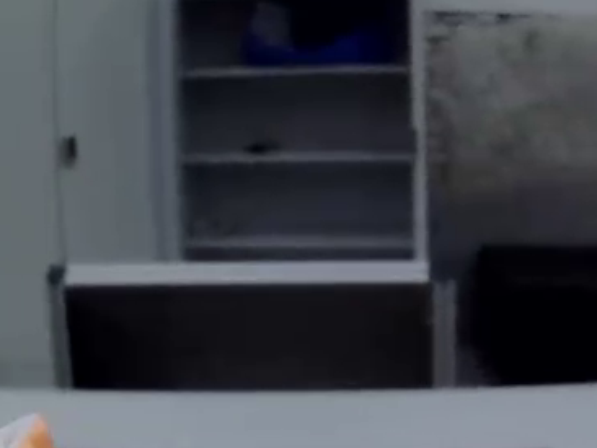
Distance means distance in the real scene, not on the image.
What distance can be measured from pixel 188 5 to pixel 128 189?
0.84 m

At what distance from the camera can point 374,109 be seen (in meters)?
3.76

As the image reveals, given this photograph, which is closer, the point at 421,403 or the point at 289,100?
the point at 421,403

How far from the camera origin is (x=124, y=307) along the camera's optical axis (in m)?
1.73

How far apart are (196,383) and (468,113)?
250.6 centimetres

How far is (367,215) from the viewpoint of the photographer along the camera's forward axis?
384.2 centimetres

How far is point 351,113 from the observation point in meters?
3.77

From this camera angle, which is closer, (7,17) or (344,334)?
(344,334)

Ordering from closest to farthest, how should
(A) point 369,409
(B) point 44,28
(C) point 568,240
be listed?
(A) point 369,409
(B) point 44,28
(C) point 568,240

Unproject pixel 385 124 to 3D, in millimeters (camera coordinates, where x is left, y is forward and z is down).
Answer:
(-361, 3760, -419)

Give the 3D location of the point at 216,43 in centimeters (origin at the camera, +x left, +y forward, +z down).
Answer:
(36.0, 377.0, -77.8)

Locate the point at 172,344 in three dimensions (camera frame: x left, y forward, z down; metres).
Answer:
(0.247, 1.725, 0.231)

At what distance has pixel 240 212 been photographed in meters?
3.90

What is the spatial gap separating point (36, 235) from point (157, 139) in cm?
71.3

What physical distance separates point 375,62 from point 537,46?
782 mm

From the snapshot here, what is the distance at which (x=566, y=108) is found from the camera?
12.631 feet

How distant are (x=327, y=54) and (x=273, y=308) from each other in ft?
6.86

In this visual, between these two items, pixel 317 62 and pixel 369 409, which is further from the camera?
pixel 317 62

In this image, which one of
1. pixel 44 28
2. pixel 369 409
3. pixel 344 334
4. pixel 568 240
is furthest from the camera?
pixel 568 240

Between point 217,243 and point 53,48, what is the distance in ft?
3.62

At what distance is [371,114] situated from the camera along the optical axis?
3761mm

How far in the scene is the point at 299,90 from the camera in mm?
3778

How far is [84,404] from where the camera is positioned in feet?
3.63
